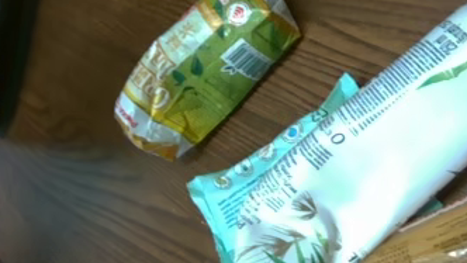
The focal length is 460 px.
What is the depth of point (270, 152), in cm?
25.6
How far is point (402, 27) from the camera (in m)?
0.257
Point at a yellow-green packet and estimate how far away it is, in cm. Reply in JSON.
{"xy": [200, 68], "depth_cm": 28.9}
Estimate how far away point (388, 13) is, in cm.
26.4
